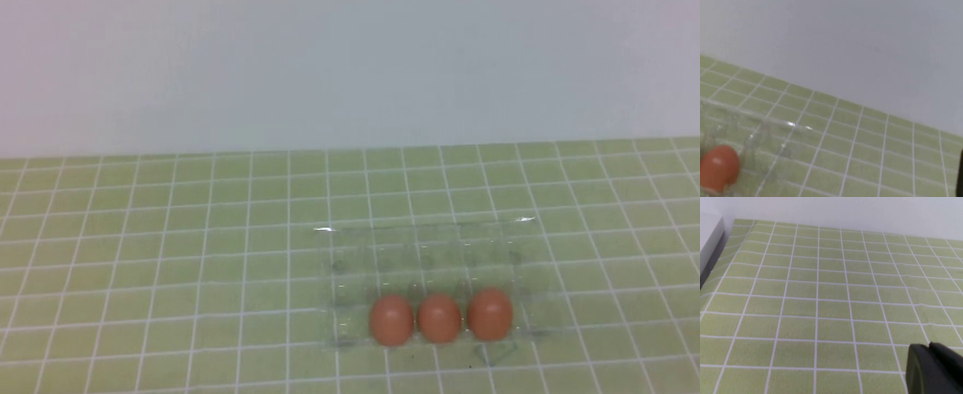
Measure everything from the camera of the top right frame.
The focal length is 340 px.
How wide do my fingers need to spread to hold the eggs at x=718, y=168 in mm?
about 44mm
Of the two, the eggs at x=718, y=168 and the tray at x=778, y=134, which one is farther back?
the tray
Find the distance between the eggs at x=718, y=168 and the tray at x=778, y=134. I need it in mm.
about 134mm
